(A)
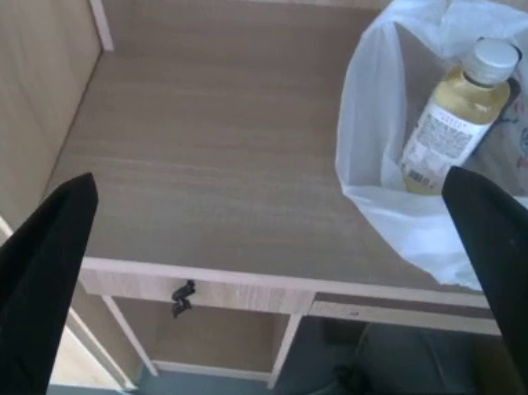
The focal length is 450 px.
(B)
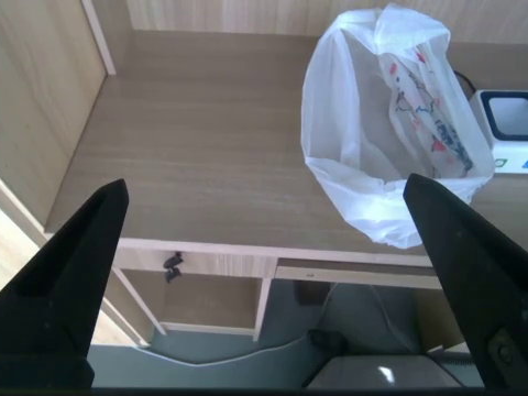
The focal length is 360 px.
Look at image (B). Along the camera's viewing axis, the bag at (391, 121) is 56 cm out.
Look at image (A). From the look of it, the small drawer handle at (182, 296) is 48 cm from the camera.
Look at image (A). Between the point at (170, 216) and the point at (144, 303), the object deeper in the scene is the point at (144, 303).
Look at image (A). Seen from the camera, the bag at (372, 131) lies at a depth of 50 cm.
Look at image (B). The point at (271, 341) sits 104 cm from the camera.
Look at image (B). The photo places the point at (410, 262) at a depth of 47 cm.
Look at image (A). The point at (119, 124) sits 55 cm from the camera.
